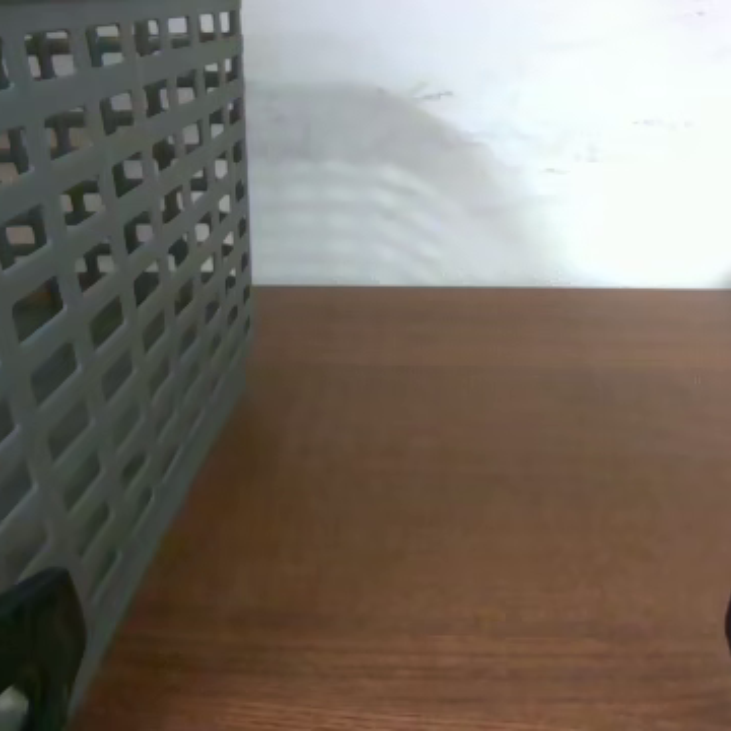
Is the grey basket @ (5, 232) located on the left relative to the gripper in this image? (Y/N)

Y

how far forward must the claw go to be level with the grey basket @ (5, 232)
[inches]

Around 4.5 inches forward.

